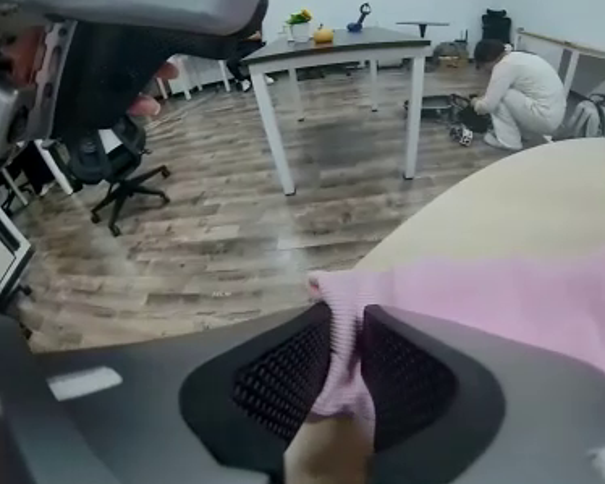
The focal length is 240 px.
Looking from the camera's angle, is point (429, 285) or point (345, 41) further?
point (345, 41)

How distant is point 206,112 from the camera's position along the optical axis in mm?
2800

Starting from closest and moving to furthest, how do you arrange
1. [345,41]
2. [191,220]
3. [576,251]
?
[576,251] → [345,41] → [191,220]

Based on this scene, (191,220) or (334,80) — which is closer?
(191,220)

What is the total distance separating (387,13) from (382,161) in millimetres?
3267

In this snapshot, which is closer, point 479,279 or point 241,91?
point 479,279

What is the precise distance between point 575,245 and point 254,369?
0.210m

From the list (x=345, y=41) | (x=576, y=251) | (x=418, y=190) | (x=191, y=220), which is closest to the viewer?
(x=576, y=251)

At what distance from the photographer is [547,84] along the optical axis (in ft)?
2.621

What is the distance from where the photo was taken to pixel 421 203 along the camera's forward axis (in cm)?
113.8

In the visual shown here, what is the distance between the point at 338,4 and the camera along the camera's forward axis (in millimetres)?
2597

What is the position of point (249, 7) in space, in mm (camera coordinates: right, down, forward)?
(-22, -77, 61)

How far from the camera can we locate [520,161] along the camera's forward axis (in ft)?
0.546

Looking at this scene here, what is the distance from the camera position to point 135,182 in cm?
167.4

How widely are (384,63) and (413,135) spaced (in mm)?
2911

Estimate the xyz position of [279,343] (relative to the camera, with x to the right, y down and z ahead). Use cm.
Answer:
(-0.8, 3.4, 8.2)

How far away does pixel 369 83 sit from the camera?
2557 mm

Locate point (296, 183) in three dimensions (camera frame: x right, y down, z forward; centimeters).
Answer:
(-4.0, -35.1, 147.1)

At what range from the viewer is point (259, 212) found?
1376mm

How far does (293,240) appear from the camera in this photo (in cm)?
119.6

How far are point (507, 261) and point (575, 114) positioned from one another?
2.178 m

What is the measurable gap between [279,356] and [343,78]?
3.613 metres

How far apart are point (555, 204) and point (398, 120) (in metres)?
1.999
